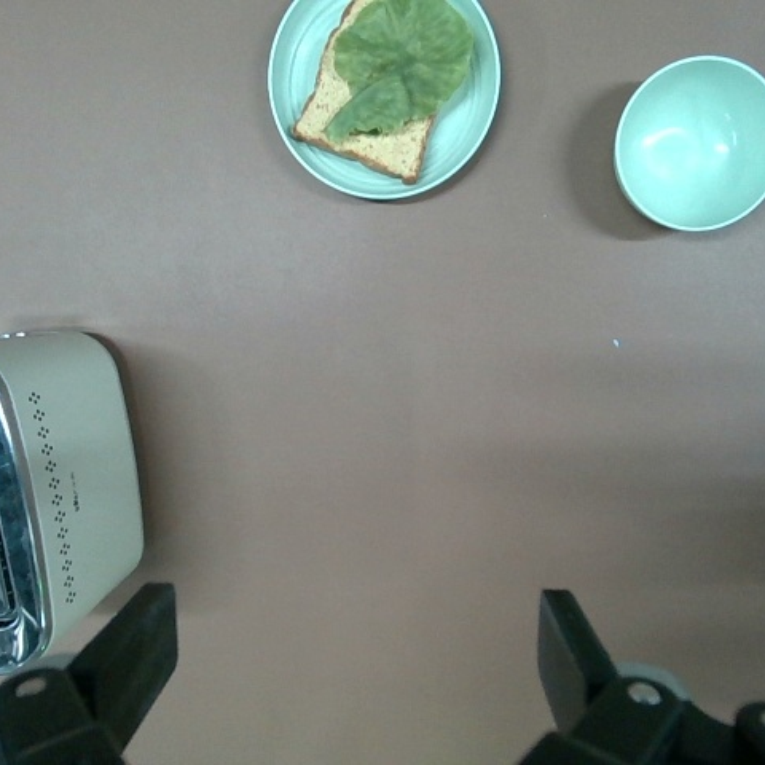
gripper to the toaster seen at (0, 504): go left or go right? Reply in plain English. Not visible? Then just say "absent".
Should be left.
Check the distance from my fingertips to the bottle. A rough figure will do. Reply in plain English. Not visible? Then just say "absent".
absent
